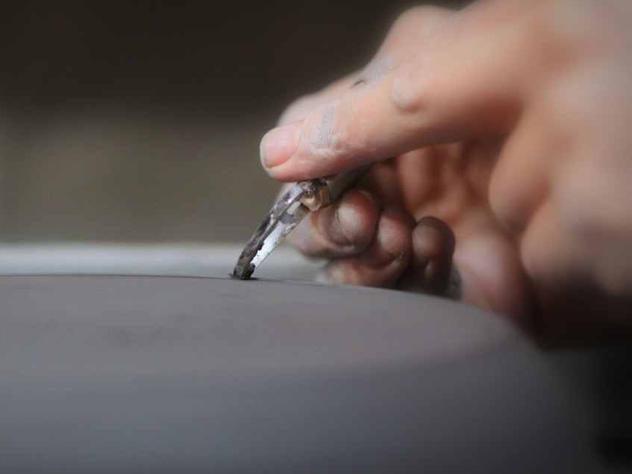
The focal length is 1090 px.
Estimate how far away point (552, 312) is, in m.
0.312
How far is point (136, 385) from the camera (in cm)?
16.8
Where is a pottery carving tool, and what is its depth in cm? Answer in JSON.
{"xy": [292, 216], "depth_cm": 26.8}
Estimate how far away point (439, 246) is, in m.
0.291
